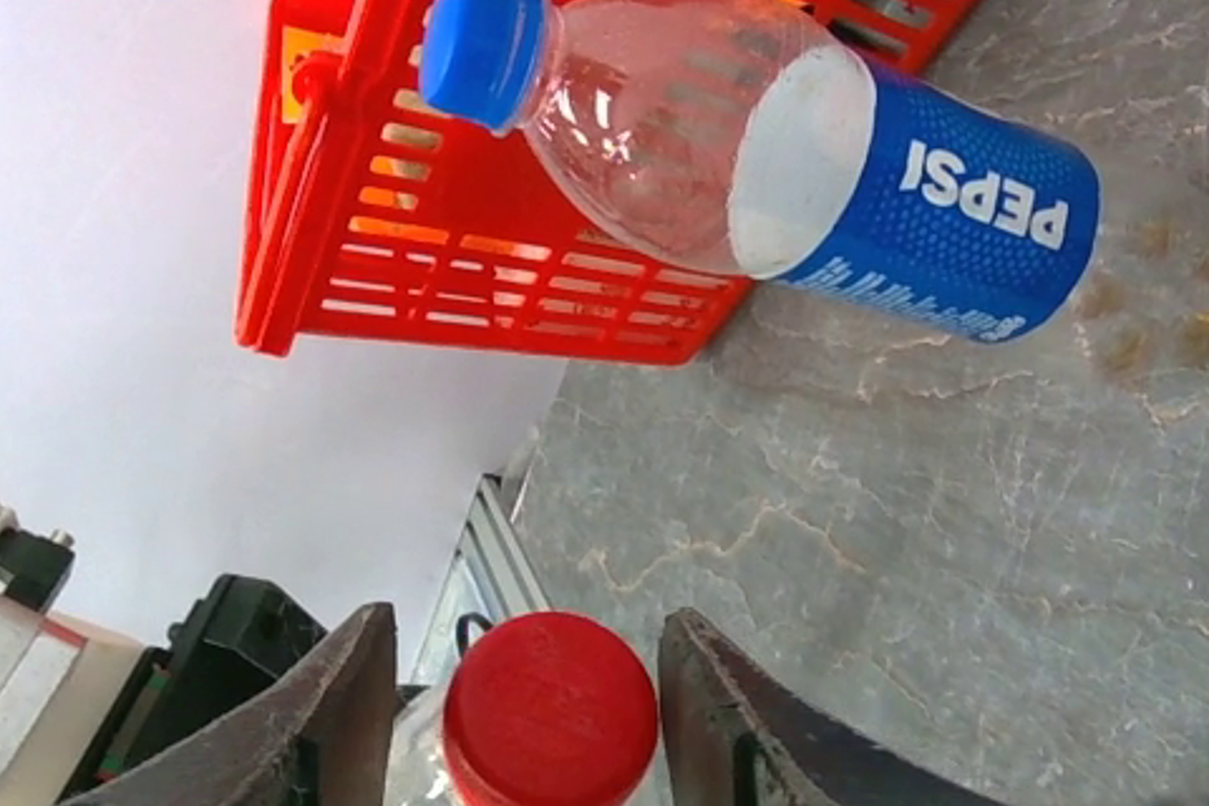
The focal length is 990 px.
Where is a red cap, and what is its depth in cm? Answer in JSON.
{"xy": [552, 701], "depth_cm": 13.1}
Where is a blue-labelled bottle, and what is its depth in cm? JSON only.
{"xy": [709, 127], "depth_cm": 21.1}
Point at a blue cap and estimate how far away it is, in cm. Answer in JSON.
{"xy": [484, 28], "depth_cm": 19.7}
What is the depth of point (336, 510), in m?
0.818
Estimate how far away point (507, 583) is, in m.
0.741
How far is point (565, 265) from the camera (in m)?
0.459
